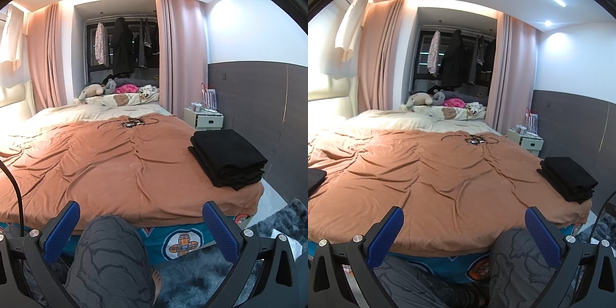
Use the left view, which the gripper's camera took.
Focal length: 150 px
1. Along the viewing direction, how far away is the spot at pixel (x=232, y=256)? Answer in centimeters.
6.7 centimeters.
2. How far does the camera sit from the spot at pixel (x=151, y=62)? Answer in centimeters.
190.7 centimeters.
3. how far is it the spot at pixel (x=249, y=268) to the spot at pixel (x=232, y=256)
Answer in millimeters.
22 millimeters.
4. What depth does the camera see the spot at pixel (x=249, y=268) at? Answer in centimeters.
4.6 centimeters.
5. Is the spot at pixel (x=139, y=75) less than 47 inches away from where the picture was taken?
No.
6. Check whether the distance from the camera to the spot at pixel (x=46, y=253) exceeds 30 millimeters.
Yes.
